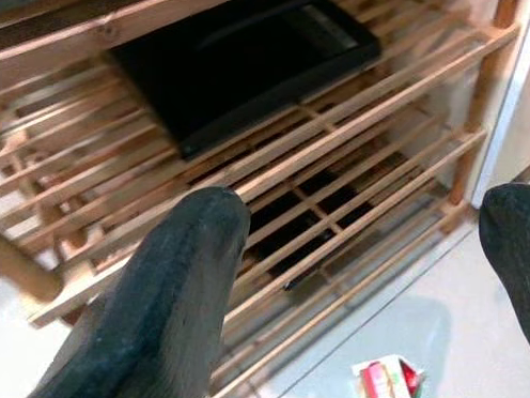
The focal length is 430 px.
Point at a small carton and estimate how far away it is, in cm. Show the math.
Position in the image: (387, 381)
Opposite edges: (359, 394), (423, 376)
Apparent size = √((423 - 359)² + (394 - 376)²) = 66 px
Real size ≈ 10.5 cm
Distance = focal length × real size / apparent size = 430 × 10.5 / 66 = 68.4 cm
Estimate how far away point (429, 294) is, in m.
0.807
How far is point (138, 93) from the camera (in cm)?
44.5
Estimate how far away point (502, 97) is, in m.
0.653
